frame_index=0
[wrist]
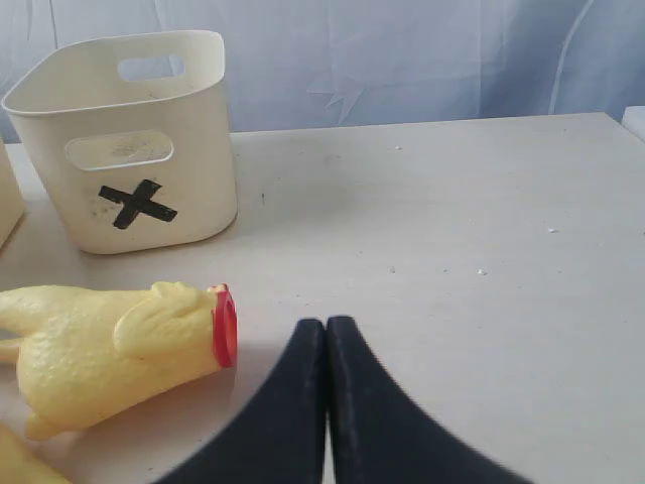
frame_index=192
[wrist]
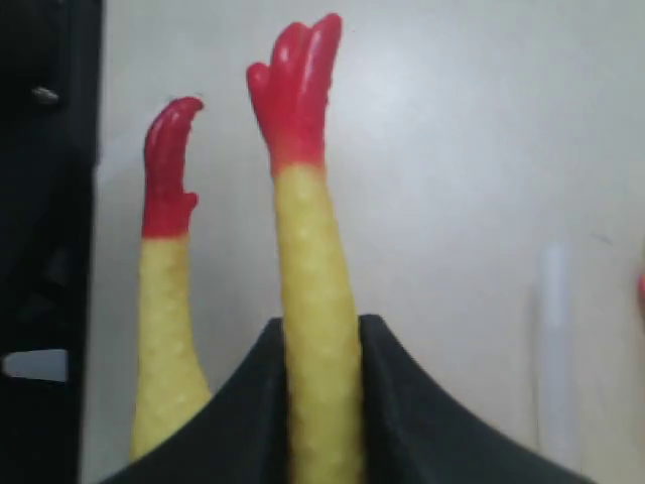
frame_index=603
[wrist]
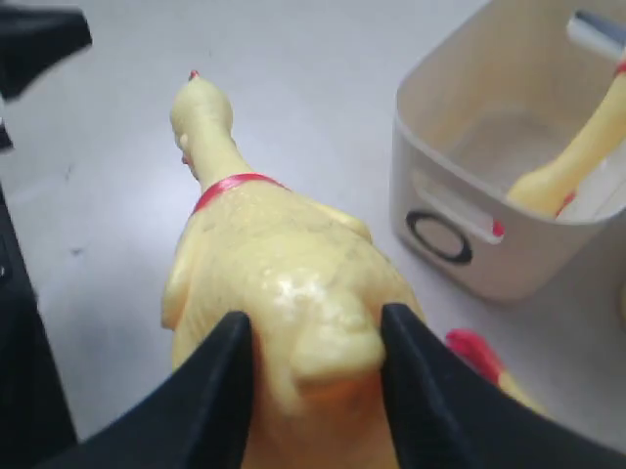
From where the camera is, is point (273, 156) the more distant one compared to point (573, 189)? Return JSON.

{"answer": true}

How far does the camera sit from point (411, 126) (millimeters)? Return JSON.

{"answer_mm": 424}

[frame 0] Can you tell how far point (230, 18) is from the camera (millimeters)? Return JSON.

{"answer_mm": 725}

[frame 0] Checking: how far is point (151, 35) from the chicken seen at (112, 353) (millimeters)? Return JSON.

{"answer_mm": 405}

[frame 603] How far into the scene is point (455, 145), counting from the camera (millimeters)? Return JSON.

{"answer_mm": 525}

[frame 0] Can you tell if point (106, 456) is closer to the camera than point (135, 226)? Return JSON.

{"answer": true}

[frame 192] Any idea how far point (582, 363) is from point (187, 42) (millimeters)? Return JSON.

{"answer_mm": 256}

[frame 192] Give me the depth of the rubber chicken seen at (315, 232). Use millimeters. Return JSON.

{"answer_mm": 97}

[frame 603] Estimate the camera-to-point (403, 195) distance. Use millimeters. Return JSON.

{"answer_mm": 408}

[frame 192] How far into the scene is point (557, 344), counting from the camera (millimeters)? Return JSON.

{"answer_mm": 190}

